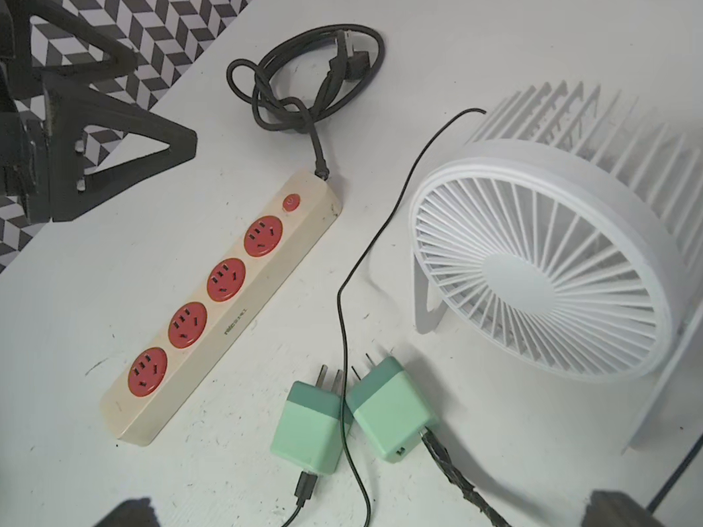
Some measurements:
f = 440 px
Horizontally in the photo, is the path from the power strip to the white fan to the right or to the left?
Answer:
Right.
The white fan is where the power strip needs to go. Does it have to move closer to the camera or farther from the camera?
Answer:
Closer.
